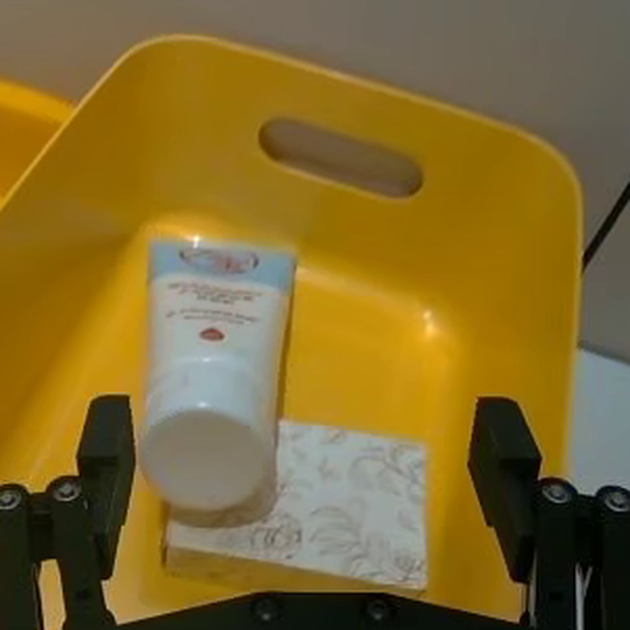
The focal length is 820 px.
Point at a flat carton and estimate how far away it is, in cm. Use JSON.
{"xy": [313, 505], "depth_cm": 31.9}
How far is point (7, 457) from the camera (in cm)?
34.3
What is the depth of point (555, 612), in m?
0.129
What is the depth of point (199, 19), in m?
0.371
